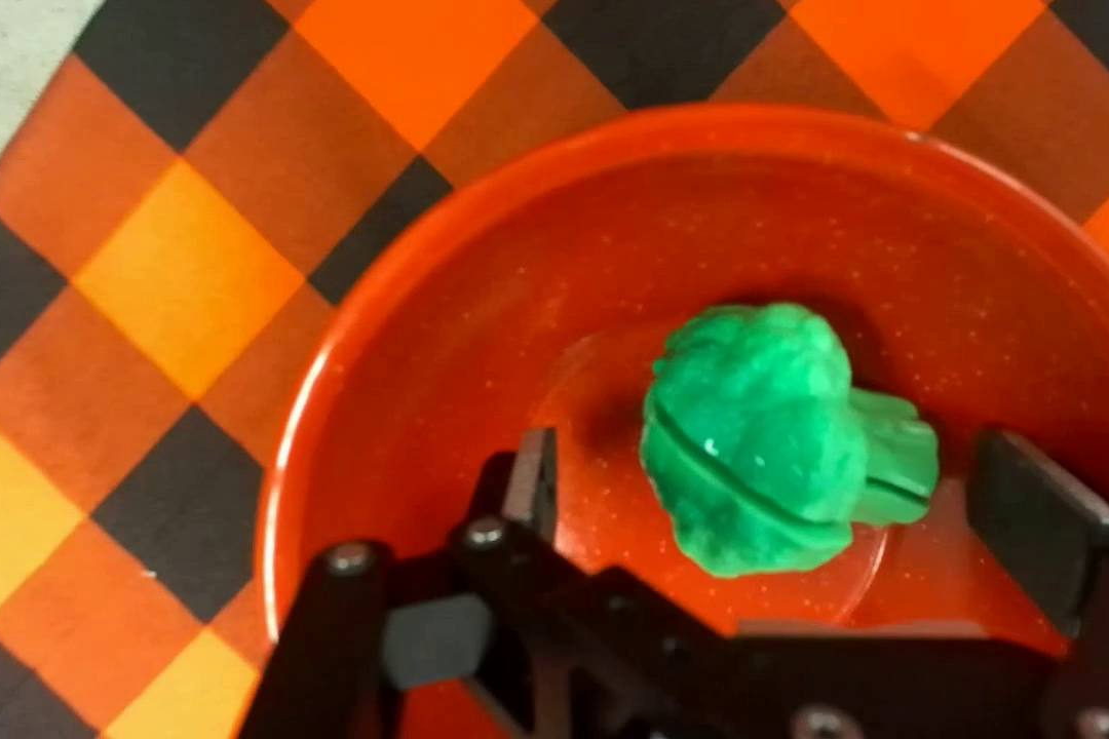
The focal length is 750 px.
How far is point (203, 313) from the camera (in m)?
0.187
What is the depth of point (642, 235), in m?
0.149
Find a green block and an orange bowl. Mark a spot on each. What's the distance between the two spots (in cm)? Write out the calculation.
Green block: pixel (760, 442), depth ≈ 12.9 cm
Orange bowl: pixel (597, 216), depth ≈ 14.0 cm
Gap across the image ≈ 5.0 cm
Depth gap = 14.0 − 12.9 = 1.1 cm
Straight-line distance = √(gap across the image² + depth gap²) = √(5.0² + 1.1²) = 5.1 cm
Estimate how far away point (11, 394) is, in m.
0.192
